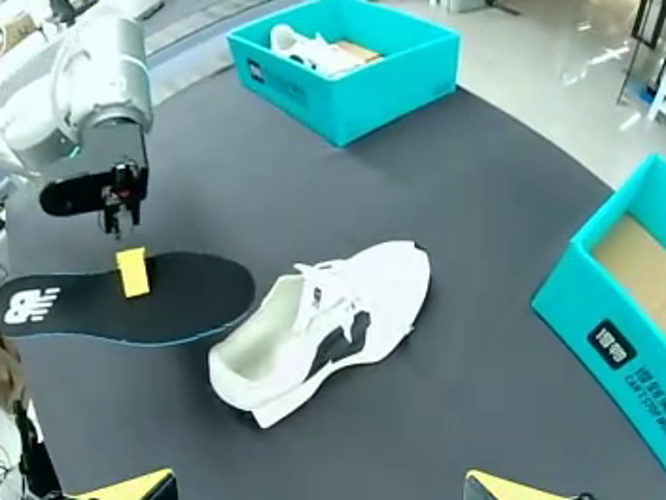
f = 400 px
Prompt: How far does the camera sit from the spot at (386, 389)? No need to be exact.
Response: Maybe 429 millimetres.

Prompt: What's the camera depth reading for the spot at (296, 78)? No need to be exact.
Response: 645 millimetres from the camera.

Prompt: i need the depth for the spot at (40, 383)
No need to be exact.
Response: Close to 481 millimetres.

Prompt: Let me know the depth of the spot at (492, 146). No need to be exact.
Response: Close to 649 millimetres.

Prompt: What depth does the camera see the spot at (156, 194) at? No need to be exact.
Response: Somewhere near 673 millimetres.

Prompt: How far apart, point to point, are the spot at (383, 262) and the spot at (48, 421)? No need to be exact.
Response: Roughly 536 millimetres in a straight line.

Prompt: How far back from the lens is the spot at (383, 262)? No need to be exact.
Response: About 462 millimetres from the camera.

